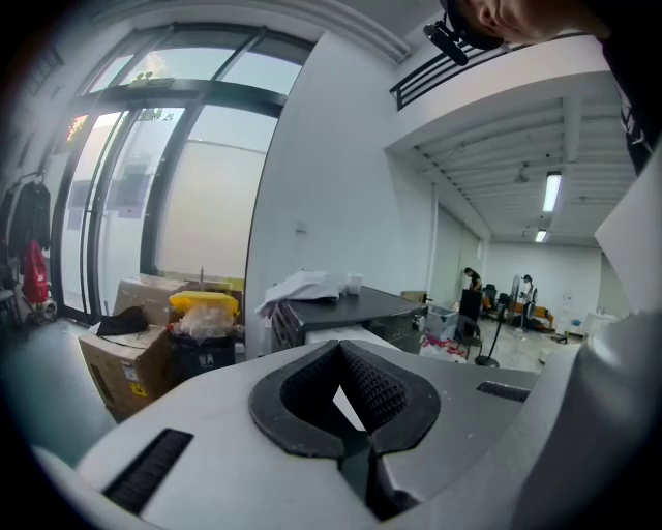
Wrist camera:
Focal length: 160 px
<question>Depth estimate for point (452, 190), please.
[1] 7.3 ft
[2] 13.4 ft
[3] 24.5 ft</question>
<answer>[1]</answer>
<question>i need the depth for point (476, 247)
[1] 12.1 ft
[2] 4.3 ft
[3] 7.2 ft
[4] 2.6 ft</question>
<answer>[1]</answer>
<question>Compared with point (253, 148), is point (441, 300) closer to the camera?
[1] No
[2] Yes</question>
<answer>[1]</answer>
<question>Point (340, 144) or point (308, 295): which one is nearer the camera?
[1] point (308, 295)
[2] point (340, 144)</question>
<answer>[1]</answer>
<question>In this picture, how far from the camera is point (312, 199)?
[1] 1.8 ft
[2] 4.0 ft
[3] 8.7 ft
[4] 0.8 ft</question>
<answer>[2]</answer>
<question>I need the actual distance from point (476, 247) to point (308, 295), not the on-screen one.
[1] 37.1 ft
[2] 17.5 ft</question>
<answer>[2]</answer>
